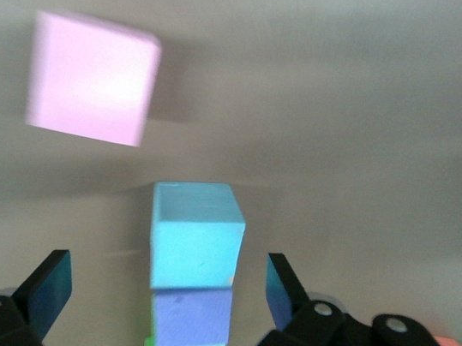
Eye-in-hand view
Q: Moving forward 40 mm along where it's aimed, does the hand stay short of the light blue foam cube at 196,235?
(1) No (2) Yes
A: (2)
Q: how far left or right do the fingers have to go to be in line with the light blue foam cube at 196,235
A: 14 mm right
